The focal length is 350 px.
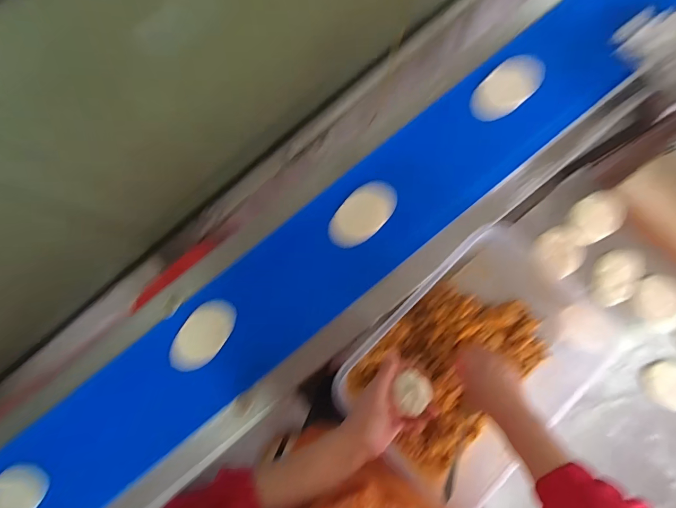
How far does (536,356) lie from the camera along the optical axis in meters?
0.64

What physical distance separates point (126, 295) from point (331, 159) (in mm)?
871

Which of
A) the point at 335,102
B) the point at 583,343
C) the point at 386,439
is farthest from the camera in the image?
the point at 335,102

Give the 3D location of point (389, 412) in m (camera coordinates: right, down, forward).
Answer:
(0.067, 0.206, 0.457)

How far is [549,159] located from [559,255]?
18.2 cm

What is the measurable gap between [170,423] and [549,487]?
2.650 ft

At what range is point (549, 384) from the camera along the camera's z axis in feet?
2.09

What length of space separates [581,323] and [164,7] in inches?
62.03

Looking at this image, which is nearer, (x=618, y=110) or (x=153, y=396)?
(x=618, y=110)

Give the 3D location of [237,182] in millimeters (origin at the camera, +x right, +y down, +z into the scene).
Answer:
(-341, -242, 1195)

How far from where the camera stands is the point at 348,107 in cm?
119.0

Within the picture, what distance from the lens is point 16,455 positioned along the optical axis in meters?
0.65

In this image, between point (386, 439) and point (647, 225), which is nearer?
point (386, 439)

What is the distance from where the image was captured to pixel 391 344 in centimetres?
61.5

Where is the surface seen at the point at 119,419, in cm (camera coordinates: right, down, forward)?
(-48.5, 36.7, 78.1)

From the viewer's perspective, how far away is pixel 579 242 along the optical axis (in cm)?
67.4

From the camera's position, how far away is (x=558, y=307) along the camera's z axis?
0.66 meters

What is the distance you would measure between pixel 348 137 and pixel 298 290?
2.026ft

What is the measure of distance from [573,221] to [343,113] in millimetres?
795

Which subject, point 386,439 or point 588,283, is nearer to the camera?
point 386,439

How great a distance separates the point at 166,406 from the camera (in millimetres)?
854

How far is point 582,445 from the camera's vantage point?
63.6 cm

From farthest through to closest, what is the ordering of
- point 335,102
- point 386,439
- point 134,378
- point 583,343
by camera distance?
point 335,102 > point 134,378 > point 583,343 > point 386,439
